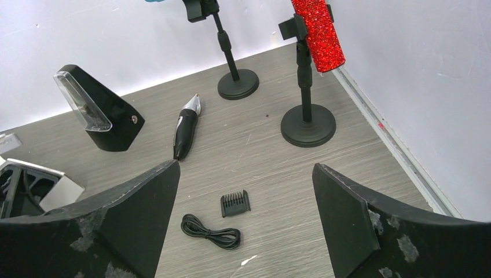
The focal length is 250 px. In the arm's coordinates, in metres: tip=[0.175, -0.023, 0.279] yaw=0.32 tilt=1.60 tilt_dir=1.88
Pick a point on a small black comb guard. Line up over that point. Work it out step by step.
Small black comb guard: at (234, 202)
Where the gripper would land: (291, 277)
Error right in the image ≈ -0.084 m
Error up in the image ≈ 0.119 m
Image right, in the arm's axes = (cos(yaw), sin(yaw)) = (cos(0.32), sin(0.32)) = (0.949, 0.315)
Image up, in the arm's axes = (-sin(yaw), cos(yaw)) = (-0.315, 0.949)
Move = error right · image right + error up · image up = -0.084 · (0.949, 0.315) + 0.119 · (-0.315, 0.949) = (-0.117, 0.086) m
Goal = tip + move = (0.175, -0.023) + (-0.117, 0.086) = (0.058, 0.063) m
Length of the move = √((-0.117)² + 0.086²) = 0.145 m
Lined up before the move (within 0.02 m)? 0.145 ≥ 0.02, so no
